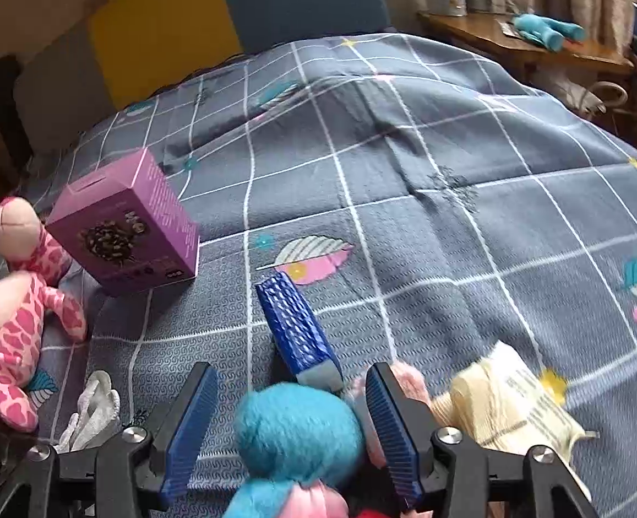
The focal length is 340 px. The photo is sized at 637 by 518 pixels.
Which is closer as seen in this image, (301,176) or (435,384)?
(435,384)

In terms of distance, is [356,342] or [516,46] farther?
[516,46]

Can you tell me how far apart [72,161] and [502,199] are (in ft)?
2.574

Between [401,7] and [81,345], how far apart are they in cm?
120.5

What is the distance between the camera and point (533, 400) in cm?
15.7

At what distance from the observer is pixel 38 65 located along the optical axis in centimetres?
61.6

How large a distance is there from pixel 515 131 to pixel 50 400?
580mm

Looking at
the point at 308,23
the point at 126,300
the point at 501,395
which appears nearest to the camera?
the point at 501,395

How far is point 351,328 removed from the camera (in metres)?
0.242

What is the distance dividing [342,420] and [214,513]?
0.366ft

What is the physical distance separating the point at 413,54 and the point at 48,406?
2.323 feet

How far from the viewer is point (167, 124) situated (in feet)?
1.819

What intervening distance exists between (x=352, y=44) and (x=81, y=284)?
580mm

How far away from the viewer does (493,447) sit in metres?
0.127

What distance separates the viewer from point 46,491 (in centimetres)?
3.9

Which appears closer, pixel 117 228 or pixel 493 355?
pixel 493 355

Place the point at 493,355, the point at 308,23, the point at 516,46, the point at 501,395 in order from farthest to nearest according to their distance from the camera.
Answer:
the point at 308,23
the point at 516,46
the point at 493,355
the point at 501,395

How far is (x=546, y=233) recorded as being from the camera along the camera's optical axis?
0.258 meters

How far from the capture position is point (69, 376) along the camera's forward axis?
24.9 cm

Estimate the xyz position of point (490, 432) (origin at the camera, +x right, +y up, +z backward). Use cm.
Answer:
(8.5, -8.1, -13.2)

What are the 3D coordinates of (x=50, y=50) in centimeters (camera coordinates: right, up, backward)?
(-74.5, 62.5, -60.1)

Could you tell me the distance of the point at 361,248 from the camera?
0.284 meters

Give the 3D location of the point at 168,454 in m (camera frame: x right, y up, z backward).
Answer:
(-0.034, -0.044, -0.062)
